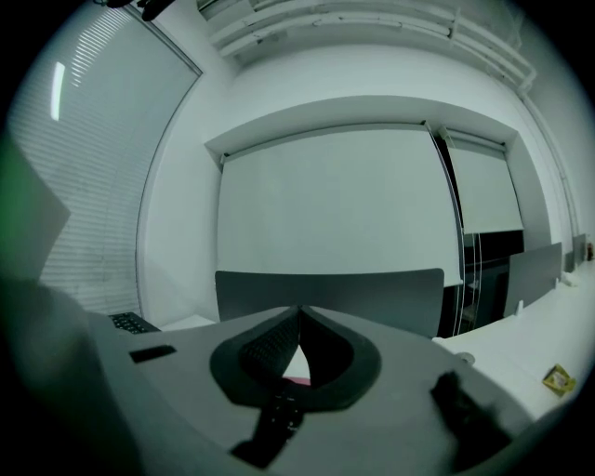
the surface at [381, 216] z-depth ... 52.8 centimeters
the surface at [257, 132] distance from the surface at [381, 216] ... 78.5 centimeters
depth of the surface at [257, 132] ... 67.4 centimeters
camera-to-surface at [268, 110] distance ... 58.0 centimeters
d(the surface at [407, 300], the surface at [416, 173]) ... 55.0 centimeters
